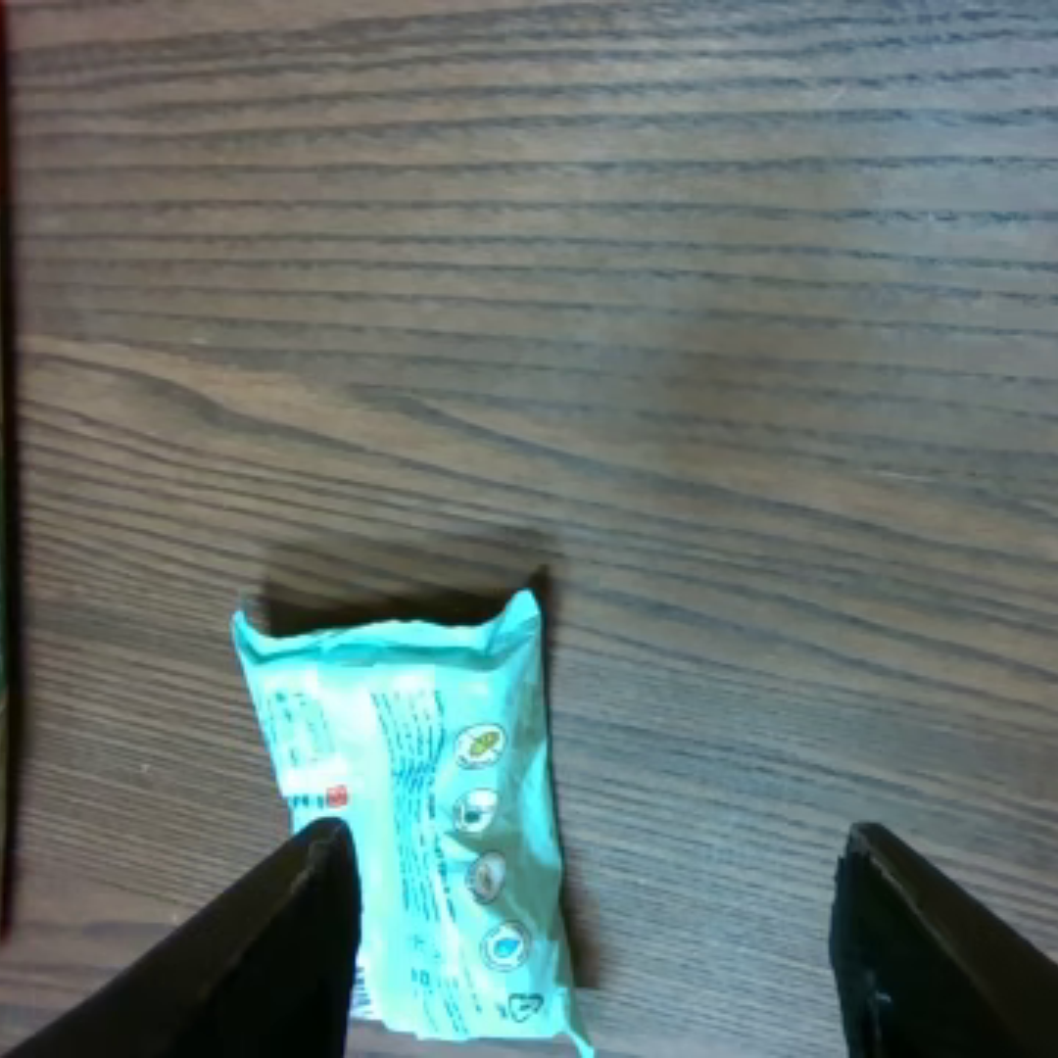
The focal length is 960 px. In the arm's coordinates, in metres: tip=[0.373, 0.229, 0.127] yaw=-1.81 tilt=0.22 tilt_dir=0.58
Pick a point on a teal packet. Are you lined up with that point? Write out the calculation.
Teal packet: at (401, 706)
Going straight down, the gripper lands at: (686, 519)
Error right in the image ≈ -0.063 m
Error up in the image ≈ -0.041 m
Image right, in the arm's axes = (cos(yaw), sin(yaw)) = (cos(-1.81), sin(-1.81)) = (-0.237, -0.972)
Image up, in the arm's axes = (-sin(yaw), cos(yaw)) = (0.972, -0.237)
Move = error right × image right + error up × image up = -0.063 × (-0.237, -0.972) + (-0.041) × (0.972, -0.237) = (-0.025, 0.071) m
Target = tip + move = (0.373, 0.229) + (-0.025, 0.071) = (0.348, 0.300) m
Length of the move = √((-0.025)² + 0.071²) = 0.075 m
Lined up (within 0.02 m)? 0.075 ≥ 0.02, so no
